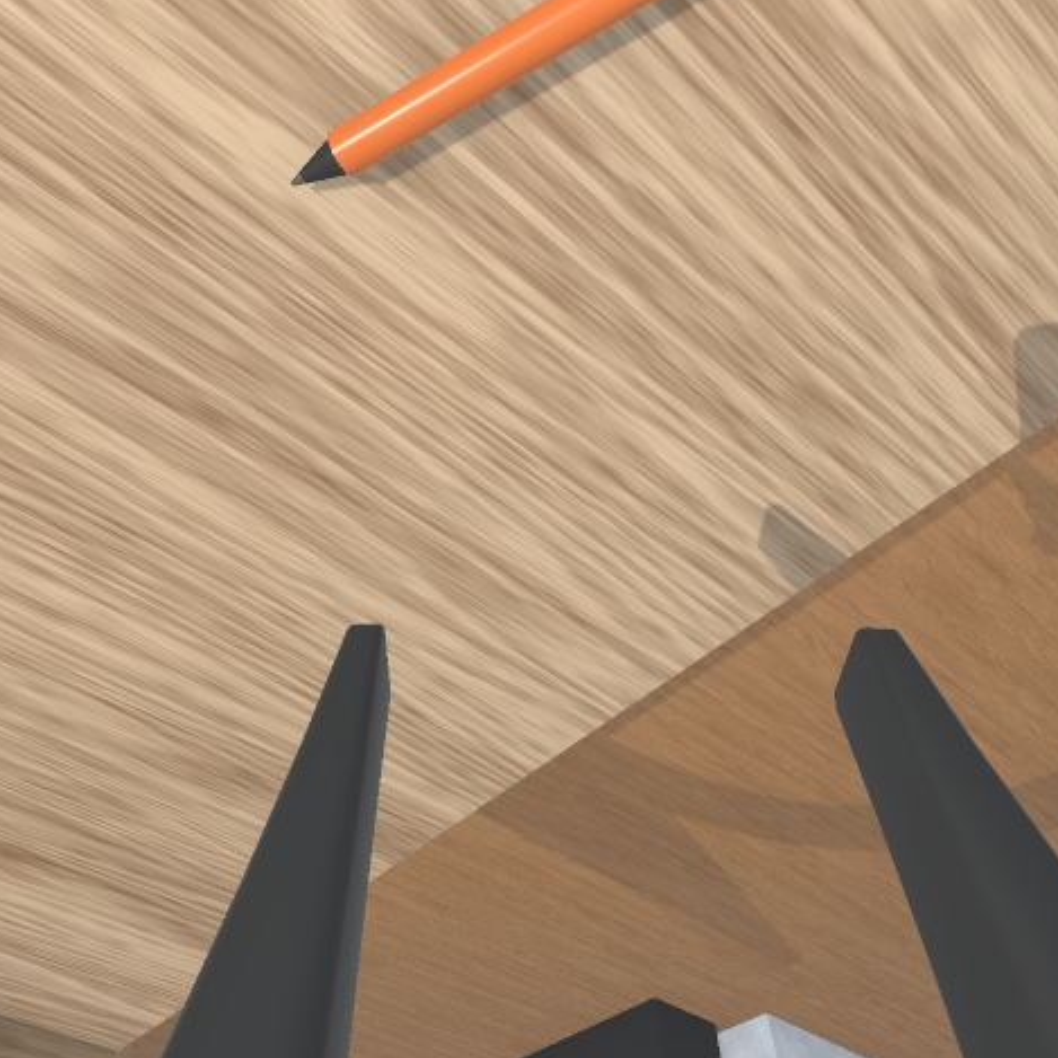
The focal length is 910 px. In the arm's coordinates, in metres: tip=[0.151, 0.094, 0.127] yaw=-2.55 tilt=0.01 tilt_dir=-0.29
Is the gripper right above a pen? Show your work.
Pen: pixel (517, 48)
Spot straight below the gripper: (563, 259)
Error right in the image: about -0.012 m
Error up in the image: about 0.047 m
Image right, in the arm's axes = (cos(yaw), sin(yaw)) = (cos(-2.55), sin(-2.55)) = (-0.830, -0.558)
Image up, in the arm's axes = (-sin(yaw), cos(yaw)) = (0.558, -0.830)
Move = error right * image right + error up * image up = -0.012 * (-0.830, -0.558) + 0.047 * (0.558, -0.830) = (0.036, -0.032) m
Target = tip + move = (0.151, 0.094) + (0.036, -0.032) = (0.187, 0.062) m
Distance to move = sqrt(0.036^2 + (-0.032)^2) = 0.048 m
Lined up (within 0.02 m)? 0.048 >= 0.02, so no
